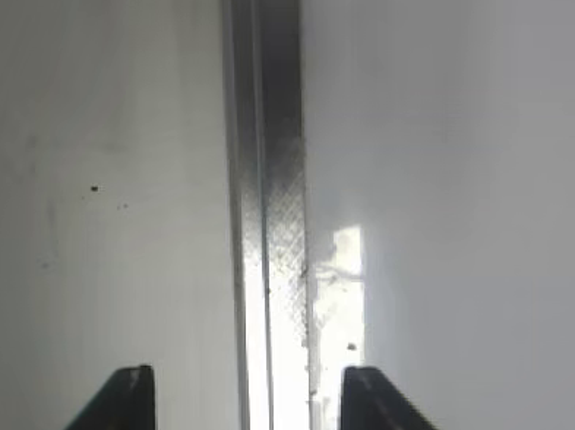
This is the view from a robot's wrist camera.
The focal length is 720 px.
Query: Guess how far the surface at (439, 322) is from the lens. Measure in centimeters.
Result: 19.2 cm
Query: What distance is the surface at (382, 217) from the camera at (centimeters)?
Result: 18.4 cm
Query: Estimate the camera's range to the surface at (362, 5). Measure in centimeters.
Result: 17.3 cm
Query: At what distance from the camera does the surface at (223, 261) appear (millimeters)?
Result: 186 mm
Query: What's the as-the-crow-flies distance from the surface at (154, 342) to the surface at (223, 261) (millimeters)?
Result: 30 mm
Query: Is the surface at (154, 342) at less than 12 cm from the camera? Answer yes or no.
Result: no
